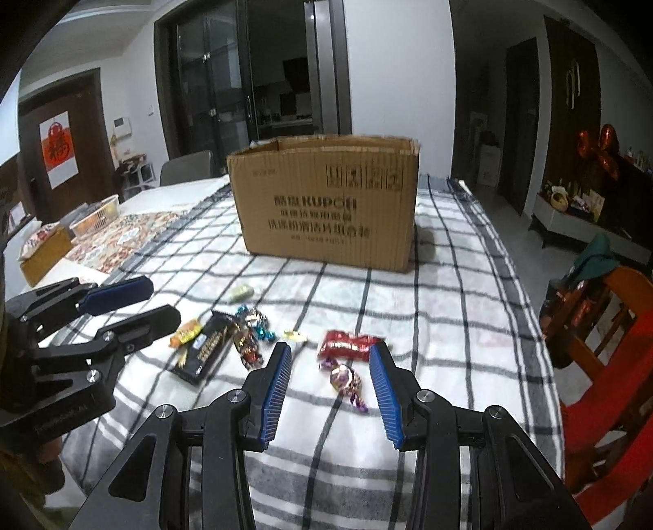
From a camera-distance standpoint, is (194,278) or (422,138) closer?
(194,278)

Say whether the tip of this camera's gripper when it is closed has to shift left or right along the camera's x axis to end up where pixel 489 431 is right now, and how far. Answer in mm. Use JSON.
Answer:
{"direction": "right", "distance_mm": 46}

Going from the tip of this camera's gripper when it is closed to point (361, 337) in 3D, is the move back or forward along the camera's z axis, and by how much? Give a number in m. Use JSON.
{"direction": "forward", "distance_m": 0.088}

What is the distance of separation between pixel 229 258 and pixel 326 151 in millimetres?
225

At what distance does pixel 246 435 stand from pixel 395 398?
0.162 feet

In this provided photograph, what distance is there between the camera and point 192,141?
1.639 m

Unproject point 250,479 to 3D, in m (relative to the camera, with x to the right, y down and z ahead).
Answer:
(-0.059, 0.147, 0.136)

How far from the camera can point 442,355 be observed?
213 mm

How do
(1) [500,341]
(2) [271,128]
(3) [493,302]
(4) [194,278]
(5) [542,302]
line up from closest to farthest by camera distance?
(1) [500,341], (3) [493,302], (4) [194,278], (5) [542,302], (2) [271,128]

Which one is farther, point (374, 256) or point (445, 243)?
point (445, 243)

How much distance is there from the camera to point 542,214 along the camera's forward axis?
1599 millimetres

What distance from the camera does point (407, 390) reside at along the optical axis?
81mm

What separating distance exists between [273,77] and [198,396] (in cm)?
412.6

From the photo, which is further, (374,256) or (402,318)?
(374,256)

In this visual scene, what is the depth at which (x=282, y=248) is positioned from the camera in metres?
0.341

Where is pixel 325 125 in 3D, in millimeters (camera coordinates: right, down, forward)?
(-33, -1043, 1462)

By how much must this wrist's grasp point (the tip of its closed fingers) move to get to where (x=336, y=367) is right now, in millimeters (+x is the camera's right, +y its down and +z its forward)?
(4, 37, 77)

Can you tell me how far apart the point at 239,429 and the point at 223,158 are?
2.096m

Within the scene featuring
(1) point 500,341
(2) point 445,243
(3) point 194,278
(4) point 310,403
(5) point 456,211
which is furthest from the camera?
(5) point 456,211

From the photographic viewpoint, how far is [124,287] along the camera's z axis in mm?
128

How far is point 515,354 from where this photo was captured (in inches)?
7.79

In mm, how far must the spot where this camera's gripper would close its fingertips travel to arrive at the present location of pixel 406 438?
72

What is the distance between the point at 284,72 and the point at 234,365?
13.213 feet

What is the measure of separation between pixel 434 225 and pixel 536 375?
0.998ft

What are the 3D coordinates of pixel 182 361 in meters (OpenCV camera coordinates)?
(-0.149, 0.081, 0.212)

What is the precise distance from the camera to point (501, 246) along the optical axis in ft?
1.121

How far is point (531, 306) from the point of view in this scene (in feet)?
0.784
